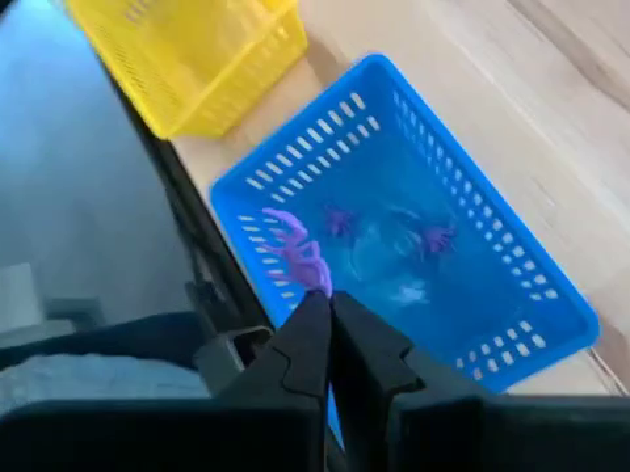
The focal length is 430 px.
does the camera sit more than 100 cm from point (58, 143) Yes
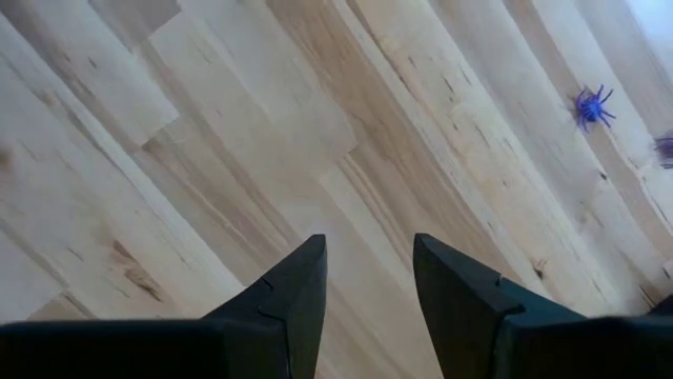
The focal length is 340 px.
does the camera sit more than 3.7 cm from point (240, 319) Yes
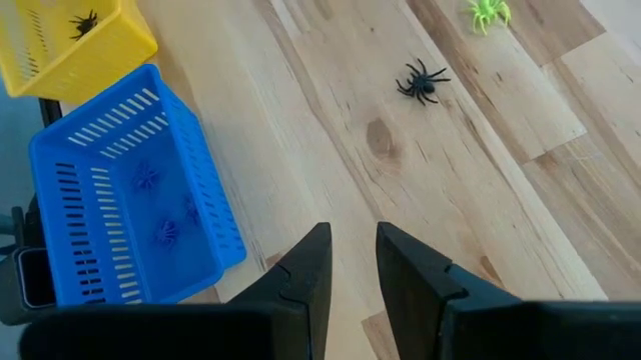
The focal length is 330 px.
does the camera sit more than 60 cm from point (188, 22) No
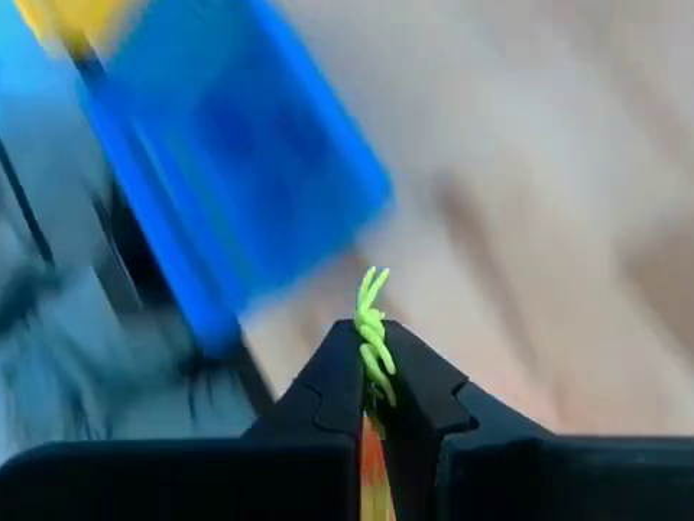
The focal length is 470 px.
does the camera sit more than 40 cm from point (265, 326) No
